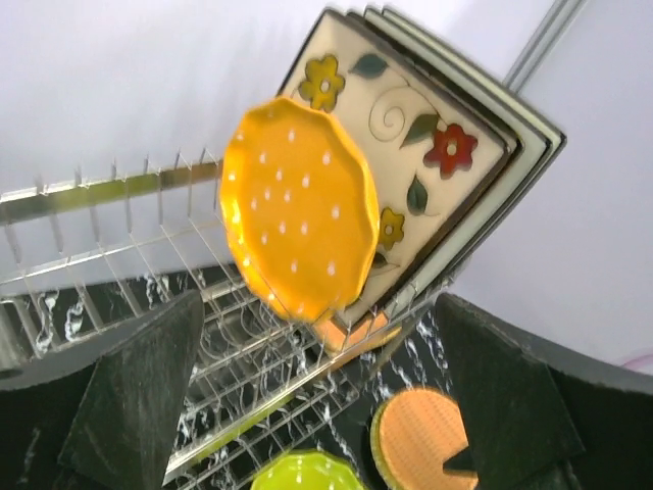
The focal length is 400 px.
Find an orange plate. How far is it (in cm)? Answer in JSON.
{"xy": [298, 193], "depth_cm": 34.9}
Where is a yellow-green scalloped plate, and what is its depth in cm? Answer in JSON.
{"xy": [313, 470], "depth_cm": 58.5}
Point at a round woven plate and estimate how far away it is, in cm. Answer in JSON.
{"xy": [418, 431], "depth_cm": 66.6}
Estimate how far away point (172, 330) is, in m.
0.113
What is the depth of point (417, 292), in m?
0.367
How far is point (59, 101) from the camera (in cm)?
43.6
